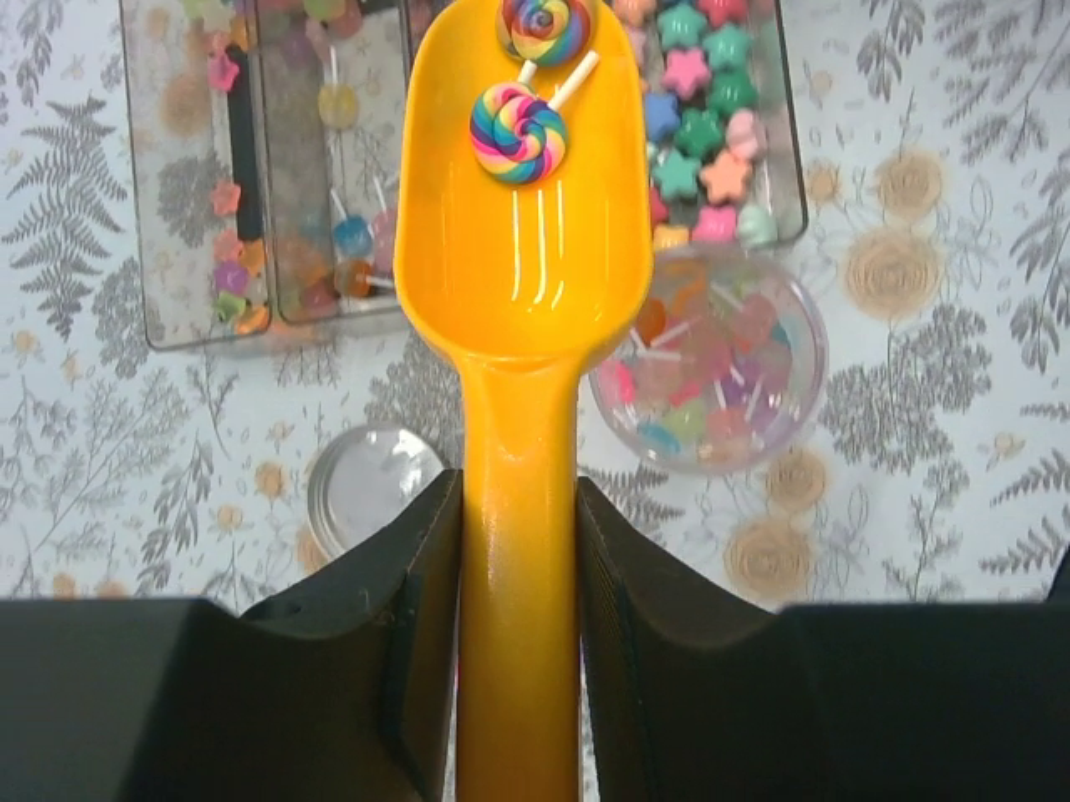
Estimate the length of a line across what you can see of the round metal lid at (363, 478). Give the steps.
Real size ~ 8.0 cm
Edges: (312, 530), (410, 432)
Size in the image = sqrt((410 - 312)**2 + (530 - 432)**2) = 139 px
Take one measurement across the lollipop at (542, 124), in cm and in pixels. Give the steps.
Real size ~ 2.2 cm
Edges: (530, 88), (557, 166)
Size in the image = sqrt((557 - 530)**2 + (166 - 88)**2) = 83 px
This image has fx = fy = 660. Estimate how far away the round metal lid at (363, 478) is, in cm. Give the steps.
Distance = focal length * real size / size in the image = 660 * 8.0 / 139 = 38.0 cm
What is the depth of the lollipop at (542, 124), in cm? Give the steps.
Distance = focal length * real size / size in the image = 660 * 2.2 / 83 = 17.5 cm
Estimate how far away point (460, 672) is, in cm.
12.0
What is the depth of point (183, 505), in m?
0.401
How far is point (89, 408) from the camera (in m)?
0.419
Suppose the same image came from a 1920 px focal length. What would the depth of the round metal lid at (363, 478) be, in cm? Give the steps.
Distance = focal length * real size / size in the image = 1920 * 8.0 / 139 = 110.5 cm
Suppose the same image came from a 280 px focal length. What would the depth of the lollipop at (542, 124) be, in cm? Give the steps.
Distance = focal length * real size / size in the image = 280 * 2.2 / 83 = 7.4 cm
